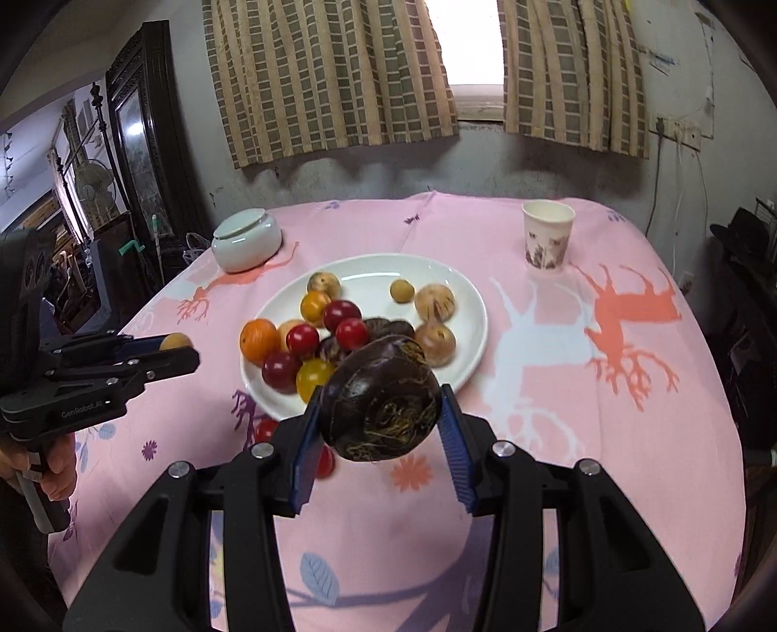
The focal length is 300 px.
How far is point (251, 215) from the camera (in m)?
0.486
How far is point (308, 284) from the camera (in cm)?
36.6
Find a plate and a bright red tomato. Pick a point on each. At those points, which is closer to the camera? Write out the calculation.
Plate: pixel (365, 277), depth: about 38.7 cm
Bright red tomato: pixel (352, 334), depth: about 26.0 cm
Comparison: 26.0 < 38.7
Answer: bright red tomato
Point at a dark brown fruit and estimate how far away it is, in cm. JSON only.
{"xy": [381, 400], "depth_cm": 9.8}
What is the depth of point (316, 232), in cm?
54.1
